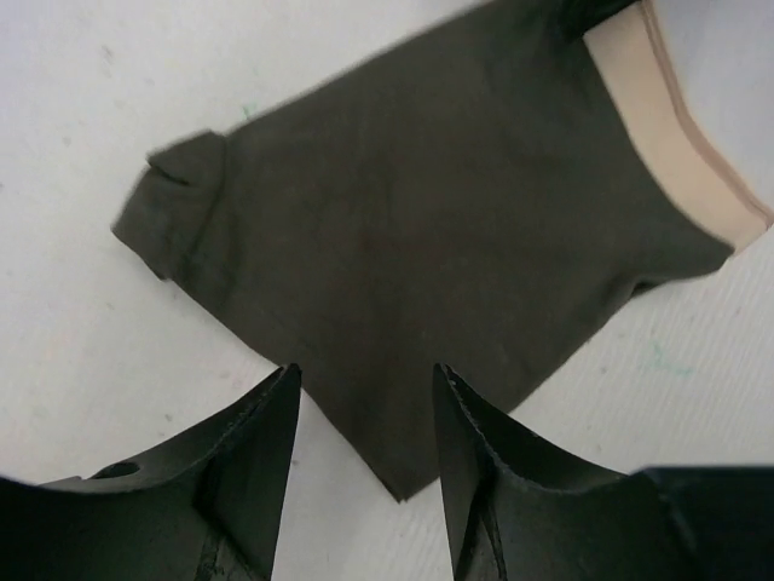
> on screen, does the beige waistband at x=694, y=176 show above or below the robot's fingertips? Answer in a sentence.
The beige waistband at x=694, y=176 appears above the robot's fingertips in the image.
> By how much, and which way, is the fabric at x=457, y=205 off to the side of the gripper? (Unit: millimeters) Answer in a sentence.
In the left-right direction, the fabric at x=457, y=205 is displaced from the claw by 37 millimeters to the right.
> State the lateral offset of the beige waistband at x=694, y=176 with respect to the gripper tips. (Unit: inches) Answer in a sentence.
Taken left-right from the claw, the beige waistband at x=694, y=176 is located 6.1 inches to the right.
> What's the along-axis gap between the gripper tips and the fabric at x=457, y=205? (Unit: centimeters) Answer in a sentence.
The forward offset of the fabric at x=457, y=205 from the gripper's fingertips along the gripper's pointing direction is 9.1 centimeters.
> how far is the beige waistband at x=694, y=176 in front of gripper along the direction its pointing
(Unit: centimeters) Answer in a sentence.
Along the tool axis, the beige waistband at x=694, y=176 sits beyond the tool tip by 11.4 centimeters.
